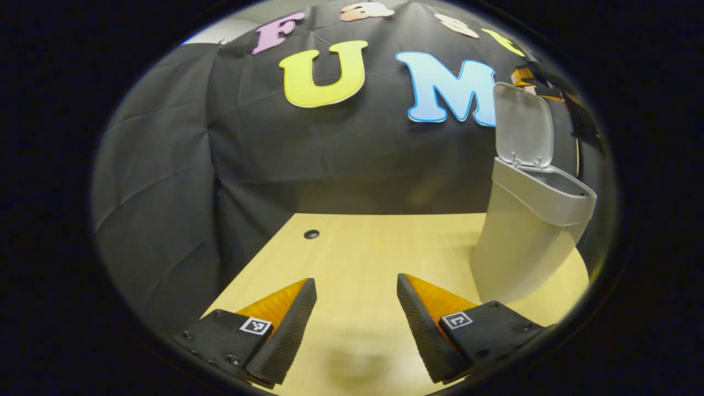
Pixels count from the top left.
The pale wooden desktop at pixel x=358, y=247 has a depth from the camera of 49.9 centimeters.
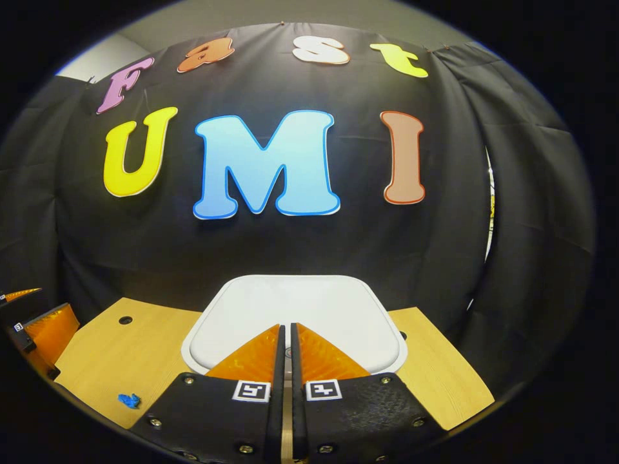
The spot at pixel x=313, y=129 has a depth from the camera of 44.1 centimeters.
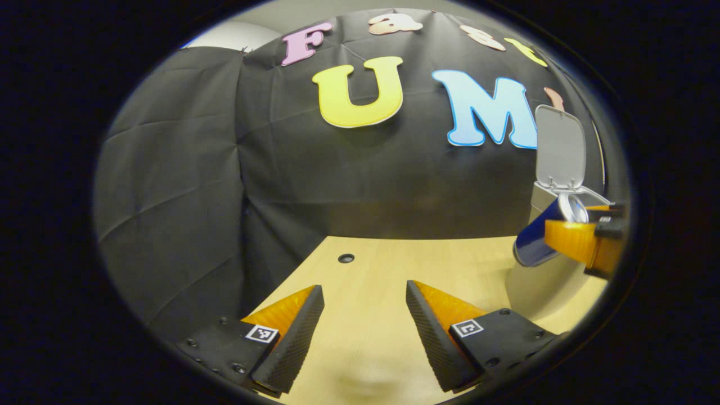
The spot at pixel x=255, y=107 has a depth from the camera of 62.9 centimeters.
